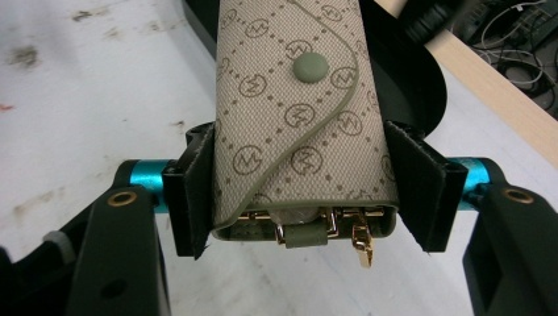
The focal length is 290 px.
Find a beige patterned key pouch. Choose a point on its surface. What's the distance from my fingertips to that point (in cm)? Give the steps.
Where the fingertips would meet: pixel (301, 174), depth ≈ 11.2 cm
Beige patterned key pouch: pixel (303, 163), depth ≈ 9.1 cm
Forward = object depth − fingertip depth = 9.1 − 11.2 = -2.1 cm
Right of the fingertips ≈ -0.1 cm
Down from the fingertips ≈ -0.5 cm
Straight-line distance = √(forward² + right² + down²) = √((-2.1)² + (-0.1)² + (-0.5)²) = 2.2 cm
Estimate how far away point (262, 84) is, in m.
0.10
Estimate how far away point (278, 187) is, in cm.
8.9
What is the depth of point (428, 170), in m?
0.08
